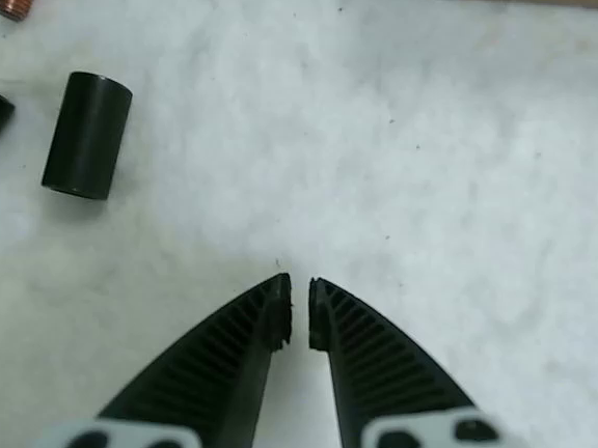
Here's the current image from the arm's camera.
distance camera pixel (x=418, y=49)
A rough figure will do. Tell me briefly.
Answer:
Depth: 0.17 m.
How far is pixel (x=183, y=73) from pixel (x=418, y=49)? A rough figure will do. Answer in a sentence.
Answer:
I'd say 0.09 m.
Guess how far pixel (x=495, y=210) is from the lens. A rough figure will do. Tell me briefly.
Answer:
Roughly 0.17 m.
